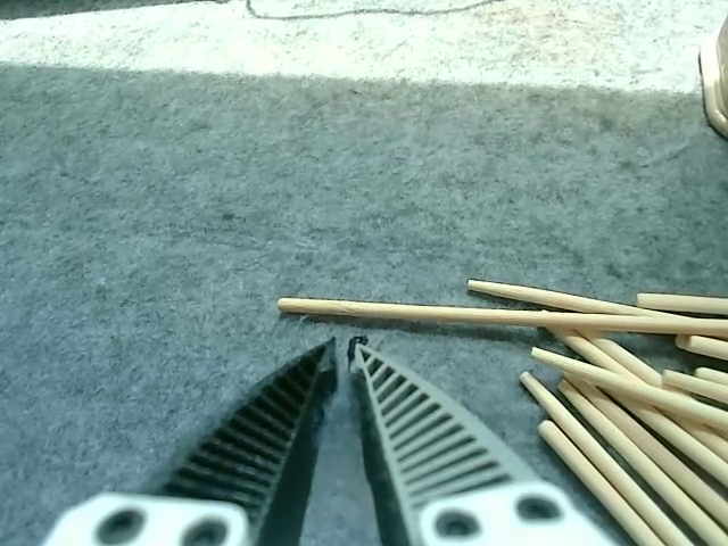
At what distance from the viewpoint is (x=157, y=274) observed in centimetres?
22.6

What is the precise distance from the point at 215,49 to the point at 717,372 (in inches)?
11.46

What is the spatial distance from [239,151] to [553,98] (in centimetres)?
15.3

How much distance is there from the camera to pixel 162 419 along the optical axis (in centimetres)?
19.4

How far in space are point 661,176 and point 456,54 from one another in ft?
0.39

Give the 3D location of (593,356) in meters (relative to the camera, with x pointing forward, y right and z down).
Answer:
(0.176, 0.079, 0.029)

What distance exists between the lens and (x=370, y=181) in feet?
0.77

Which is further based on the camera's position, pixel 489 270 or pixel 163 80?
pixel 163 80

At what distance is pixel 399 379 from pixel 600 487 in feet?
0.28

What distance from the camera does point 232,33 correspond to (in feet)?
1.00

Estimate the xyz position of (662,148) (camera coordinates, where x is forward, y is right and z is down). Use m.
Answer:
(0.219, 0.128, -0.053)

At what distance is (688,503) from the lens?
0.492 ft

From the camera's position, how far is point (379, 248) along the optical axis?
21.5cm

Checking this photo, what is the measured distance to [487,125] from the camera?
0.788ft

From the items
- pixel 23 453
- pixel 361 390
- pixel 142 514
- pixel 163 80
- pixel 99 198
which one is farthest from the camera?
pixel 163 80

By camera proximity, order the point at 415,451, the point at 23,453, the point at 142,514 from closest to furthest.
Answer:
1. the point at 142,514
2. the point at 415,451
3. the point at 23,453

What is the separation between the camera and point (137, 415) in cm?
19.6

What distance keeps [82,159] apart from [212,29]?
11.3cm

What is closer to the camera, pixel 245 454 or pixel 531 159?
pixel 245 454

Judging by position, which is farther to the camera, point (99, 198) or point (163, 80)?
point (163, 80)

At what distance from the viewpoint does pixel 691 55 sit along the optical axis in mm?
244

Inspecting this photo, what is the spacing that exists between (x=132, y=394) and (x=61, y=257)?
83 millimetres

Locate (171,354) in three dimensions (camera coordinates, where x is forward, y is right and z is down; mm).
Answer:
(206, -77, 33)
